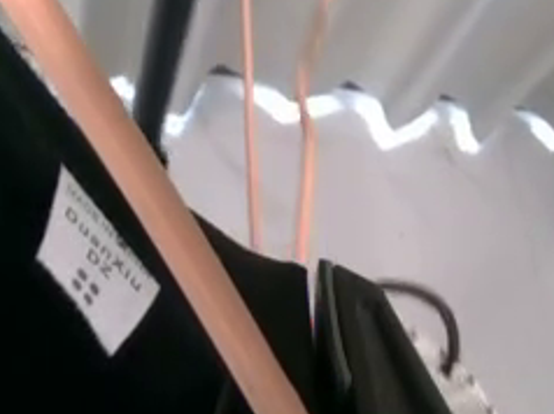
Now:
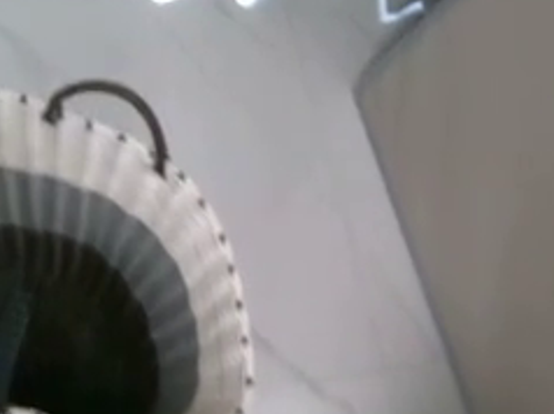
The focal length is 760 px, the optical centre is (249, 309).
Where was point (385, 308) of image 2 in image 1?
out of view
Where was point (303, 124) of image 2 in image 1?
[524, 280]
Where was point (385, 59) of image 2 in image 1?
out of view
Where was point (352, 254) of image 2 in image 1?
out of view
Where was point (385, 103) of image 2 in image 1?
out of view
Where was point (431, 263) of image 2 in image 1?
out of view
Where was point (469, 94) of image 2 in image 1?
out of view
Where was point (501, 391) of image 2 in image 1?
out of view
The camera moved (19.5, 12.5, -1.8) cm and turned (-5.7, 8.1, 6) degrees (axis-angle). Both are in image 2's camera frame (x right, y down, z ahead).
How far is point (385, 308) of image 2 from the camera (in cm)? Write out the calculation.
Match in image 1: out of view, so can't triangulate
Estimated depth ≈ 145.4 cm
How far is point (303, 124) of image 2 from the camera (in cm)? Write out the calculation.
Match in image 1: (524, 280)
Lens distortion: small
With the camera's turn undone = (524, 280) rotated by (5.7, -8.1, -6) degrees = (402, 184)
Disparity in x = 402 - 303 = 99 px
Pixels from centre = 402 - 249 = 153 px
Depth = (focal length * move right - pixels from centre * move ahead) / disparity = (760 * 19.5 - 153 * (-1.8)) / 99 = (14820 - (-275.4)) / 99 = 15095.4 / 99 = 152.5 cm
